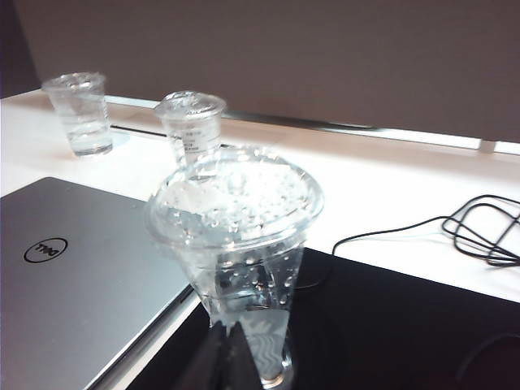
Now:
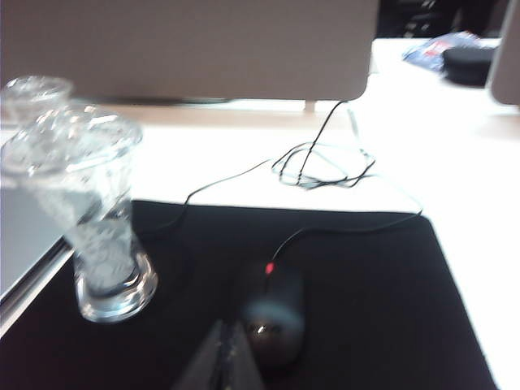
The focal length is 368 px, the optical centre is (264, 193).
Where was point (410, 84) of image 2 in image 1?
out of view
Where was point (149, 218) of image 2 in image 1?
hidden
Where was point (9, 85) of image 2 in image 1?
[167, 98]
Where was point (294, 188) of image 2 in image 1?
[476, 261]
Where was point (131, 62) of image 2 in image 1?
[281, 80]
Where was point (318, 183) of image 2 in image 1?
[513, 262]
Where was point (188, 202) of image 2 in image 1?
[335, 252]
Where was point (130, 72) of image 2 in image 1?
[278, 91]
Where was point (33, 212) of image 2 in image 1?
hidden
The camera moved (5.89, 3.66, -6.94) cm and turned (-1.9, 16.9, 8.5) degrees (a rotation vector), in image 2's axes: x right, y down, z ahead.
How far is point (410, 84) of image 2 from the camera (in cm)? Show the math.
Same point in image 1: out of view, so can't triangulate
Depth ≈ 83.0 cm
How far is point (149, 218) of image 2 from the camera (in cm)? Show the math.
Same point in image 1: hidden, so can't triangulate
Depth ≈ 41.6 cm
